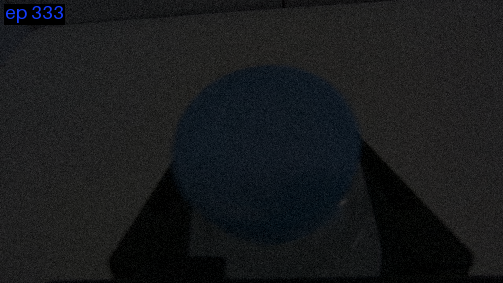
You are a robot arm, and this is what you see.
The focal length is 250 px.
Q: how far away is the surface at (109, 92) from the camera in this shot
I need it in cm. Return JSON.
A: {"result_cm": 30.9}
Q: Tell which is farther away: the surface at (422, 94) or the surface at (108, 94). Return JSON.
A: {"result": "surface at (108, 94)"}
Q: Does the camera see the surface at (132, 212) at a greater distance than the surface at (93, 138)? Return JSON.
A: {"result": false}
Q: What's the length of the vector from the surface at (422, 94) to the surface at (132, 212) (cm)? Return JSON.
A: {"result_cm": 29.8}
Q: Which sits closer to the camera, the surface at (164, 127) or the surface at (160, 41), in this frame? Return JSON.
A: {"result": "surface at (164, 127)"}
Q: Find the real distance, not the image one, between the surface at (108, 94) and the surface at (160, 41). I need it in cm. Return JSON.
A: {"result_cm": 10.1}
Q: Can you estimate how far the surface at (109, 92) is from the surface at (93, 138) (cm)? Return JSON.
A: {"result_cm": 6.7}
